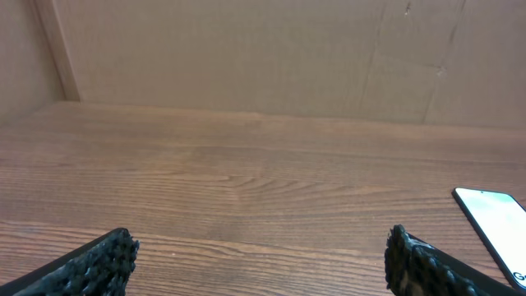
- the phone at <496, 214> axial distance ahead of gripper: 19.7 cm.
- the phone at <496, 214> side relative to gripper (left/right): Right.
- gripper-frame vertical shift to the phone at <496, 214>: Down 15.3 cm.
